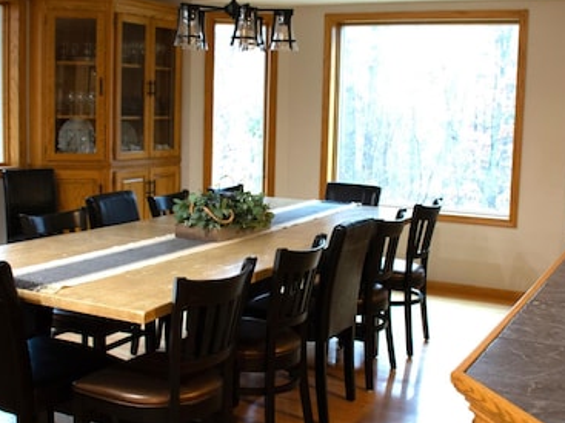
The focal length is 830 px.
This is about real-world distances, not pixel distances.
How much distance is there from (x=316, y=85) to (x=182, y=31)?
2.72 m

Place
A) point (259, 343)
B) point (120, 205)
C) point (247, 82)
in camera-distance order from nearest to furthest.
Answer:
point (259, 343), point (120, 205), point (247, 82)

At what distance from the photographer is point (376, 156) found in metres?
6.60

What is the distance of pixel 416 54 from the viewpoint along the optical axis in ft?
20.9

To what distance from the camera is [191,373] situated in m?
2.70

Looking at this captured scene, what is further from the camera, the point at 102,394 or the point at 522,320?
the point at 102,394

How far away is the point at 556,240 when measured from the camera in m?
5.95

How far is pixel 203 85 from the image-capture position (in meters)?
6.84

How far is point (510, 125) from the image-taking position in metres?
6.12

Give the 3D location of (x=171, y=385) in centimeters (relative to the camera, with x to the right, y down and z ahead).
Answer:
(-35, 55, 261)

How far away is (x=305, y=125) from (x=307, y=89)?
0.93 ft

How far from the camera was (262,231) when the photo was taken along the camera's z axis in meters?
4.09

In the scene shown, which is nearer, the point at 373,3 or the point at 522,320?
the point at 522,320

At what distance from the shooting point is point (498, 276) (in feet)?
20.2

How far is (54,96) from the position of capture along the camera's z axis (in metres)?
5.82

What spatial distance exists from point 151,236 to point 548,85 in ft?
11.0

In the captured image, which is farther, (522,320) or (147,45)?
(147,45)

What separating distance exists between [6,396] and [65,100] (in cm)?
357

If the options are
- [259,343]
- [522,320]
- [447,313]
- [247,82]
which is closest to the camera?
[522,320]

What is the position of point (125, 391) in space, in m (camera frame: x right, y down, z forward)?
(-0.50, 0.58, 2.65)

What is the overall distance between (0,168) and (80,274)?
9.86 feet

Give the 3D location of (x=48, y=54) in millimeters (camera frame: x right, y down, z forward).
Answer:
(-1641, -1101, 5761)

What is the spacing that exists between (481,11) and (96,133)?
294cm
